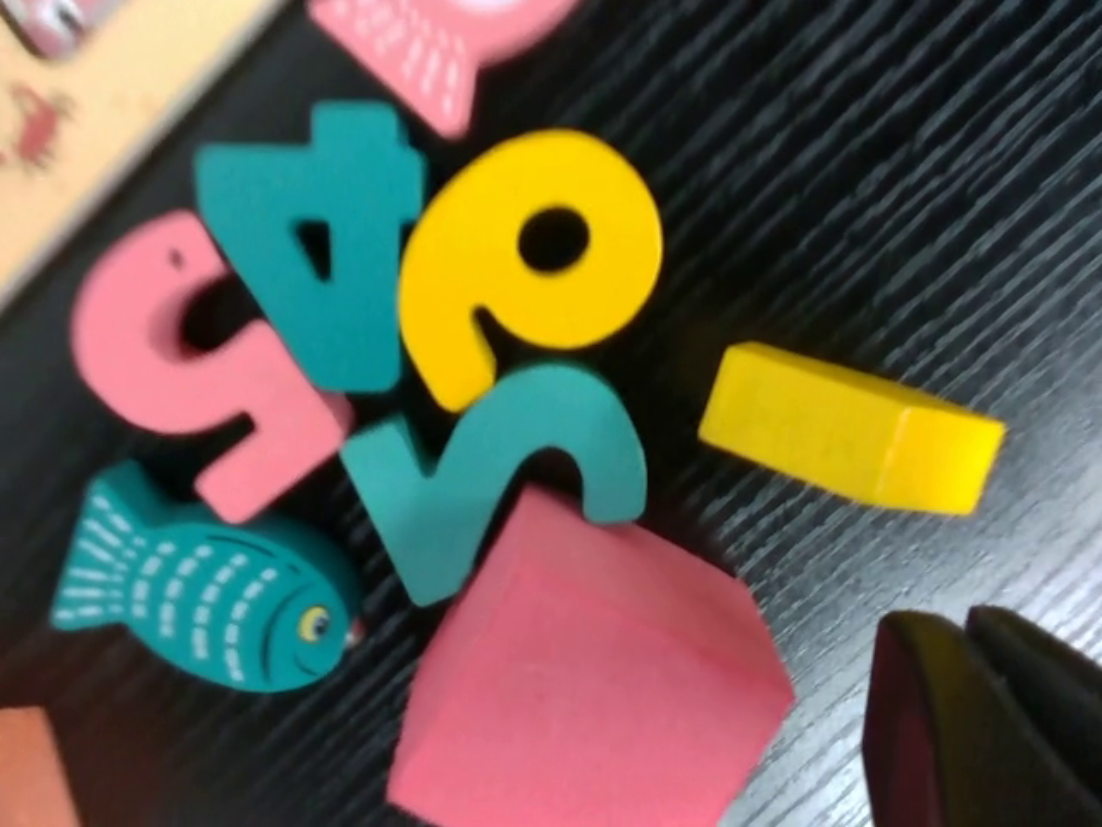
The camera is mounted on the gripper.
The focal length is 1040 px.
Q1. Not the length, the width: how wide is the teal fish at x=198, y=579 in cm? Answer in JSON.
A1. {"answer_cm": 2.1}

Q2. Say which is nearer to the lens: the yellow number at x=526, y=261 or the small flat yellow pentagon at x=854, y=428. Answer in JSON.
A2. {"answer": "small flat yellow pentagon"}

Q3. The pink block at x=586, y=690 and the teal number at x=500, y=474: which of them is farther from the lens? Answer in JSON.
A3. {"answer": "teal number"}

